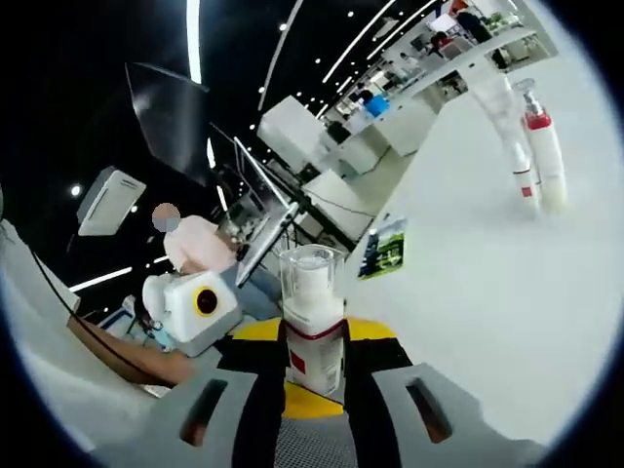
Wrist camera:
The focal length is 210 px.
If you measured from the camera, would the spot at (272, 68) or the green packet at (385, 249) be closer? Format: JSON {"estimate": "green packet at (385, 249)"}
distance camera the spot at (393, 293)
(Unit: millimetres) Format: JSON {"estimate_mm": 315}
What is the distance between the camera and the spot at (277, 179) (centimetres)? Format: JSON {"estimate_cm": 69.3}
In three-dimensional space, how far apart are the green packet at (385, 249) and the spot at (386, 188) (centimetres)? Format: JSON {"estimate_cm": 237.9}
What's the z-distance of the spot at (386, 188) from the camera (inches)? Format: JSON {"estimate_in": 101.6}
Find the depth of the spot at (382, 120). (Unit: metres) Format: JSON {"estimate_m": 2.533}
